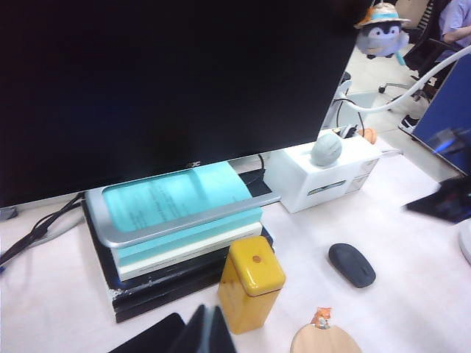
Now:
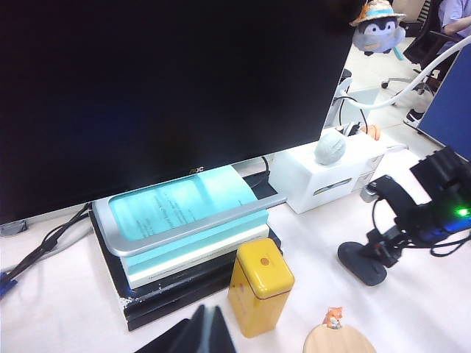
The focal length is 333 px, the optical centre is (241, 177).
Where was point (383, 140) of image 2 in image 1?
[378, 144]
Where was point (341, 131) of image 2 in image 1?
[338, 133]
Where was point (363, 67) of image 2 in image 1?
[362, 70]
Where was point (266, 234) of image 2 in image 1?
[258, 232]
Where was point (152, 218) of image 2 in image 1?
[145, 211]
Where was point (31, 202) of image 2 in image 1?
[23, 188]
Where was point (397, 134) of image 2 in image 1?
[392, 139]
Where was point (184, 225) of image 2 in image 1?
[177, 219]
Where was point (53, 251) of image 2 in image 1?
[42, 240]
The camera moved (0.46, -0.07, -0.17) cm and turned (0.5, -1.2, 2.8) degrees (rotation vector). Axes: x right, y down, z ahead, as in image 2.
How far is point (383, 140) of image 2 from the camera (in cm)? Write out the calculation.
In image 1: (378, 144)
Lens distortion: small
Without the rotation = (378, 144) rotated by (-0.5, 1.2, -2.8) degrees = (384, 140)
Parallax in x = 384 - 383 = 1 px, too small to triangulate
Depth ≈ 102.6 cm
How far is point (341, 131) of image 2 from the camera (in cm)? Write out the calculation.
In image 1: (338, 133)
Lens distortion: small
Without the rotation = (338, 133) rotated by (-0.5, 1.2, -2.8) degrees = (343, 131)
Parallax in x = 343 - 341 = 2 px, too small to triangulate
Depth ≈ 80.0 cm
